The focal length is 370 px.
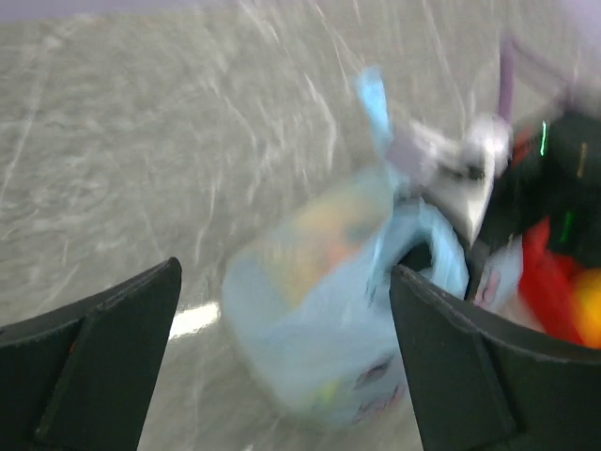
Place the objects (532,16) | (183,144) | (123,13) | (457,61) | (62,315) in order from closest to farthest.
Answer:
(62,315) → (183,144) → (123,13) → (457,61) → (532,16)

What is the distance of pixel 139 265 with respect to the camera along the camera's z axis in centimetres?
41.0

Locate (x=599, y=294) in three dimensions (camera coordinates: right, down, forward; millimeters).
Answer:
(379, 84, 458)

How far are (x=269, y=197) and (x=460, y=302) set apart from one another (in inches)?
15.12

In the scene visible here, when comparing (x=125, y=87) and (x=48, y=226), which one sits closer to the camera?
(x=48, y=226)

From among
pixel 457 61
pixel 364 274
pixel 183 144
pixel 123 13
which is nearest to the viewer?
pixel 364 274

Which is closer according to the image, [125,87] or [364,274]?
[364,274]

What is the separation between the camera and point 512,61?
0.682 meters

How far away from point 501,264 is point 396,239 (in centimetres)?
17.1

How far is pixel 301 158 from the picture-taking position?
0.505 metres

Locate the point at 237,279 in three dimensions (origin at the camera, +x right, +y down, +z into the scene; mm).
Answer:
(-72, 60, 427)

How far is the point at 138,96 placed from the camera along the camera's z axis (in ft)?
1.586

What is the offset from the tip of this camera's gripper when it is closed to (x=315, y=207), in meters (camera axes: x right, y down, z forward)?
(0.028, -0.044, 0.328)

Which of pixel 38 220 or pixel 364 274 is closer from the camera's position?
pixel 364 274

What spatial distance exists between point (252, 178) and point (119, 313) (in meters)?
0.387

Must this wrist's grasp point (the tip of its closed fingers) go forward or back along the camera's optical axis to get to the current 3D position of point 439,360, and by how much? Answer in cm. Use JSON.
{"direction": "back", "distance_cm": 5.2}

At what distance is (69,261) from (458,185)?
15.43 inches

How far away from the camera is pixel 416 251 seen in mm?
256

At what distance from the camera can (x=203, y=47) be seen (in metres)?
0.534

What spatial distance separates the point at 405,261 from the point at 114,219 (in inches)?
13.01

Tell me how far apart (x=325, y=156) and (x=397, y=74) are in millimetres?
216

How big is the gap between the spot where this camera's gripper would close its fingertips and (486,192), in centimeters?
15.3

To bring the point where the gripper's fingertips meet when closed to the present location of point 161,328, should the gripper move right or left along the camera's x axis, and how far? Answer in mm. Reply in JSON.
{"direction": "left", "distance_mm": 43}

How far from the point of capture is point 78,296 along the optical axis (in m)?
0.385

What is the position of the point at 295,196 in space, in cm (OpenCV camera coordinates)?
(-0.5, -4.1, 48.3)

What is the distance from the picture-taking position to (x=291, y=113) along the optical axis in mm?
528

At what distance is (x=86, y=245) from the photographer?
15.93 inches
